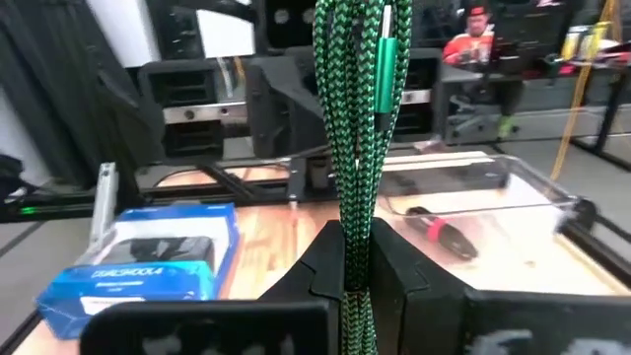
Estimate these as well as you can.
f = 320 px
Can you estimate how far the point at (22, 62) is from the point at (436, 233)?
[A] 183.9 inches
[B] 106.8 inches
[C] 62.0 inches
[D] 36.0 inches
B
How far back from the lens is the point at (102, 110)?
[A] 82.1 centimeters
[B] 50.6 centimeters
B
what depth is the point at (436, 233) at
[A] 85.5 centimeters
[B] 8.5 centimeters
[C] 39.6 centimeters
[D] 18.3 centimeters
C
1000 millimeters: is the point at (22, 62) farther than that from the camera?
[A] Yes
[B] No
A
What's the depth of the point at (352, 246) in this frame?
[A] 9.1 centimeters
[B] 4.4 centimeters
A
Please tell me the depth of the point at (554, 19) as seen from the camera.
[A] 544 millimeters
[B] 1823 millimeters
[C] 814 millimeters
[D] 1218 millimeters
B
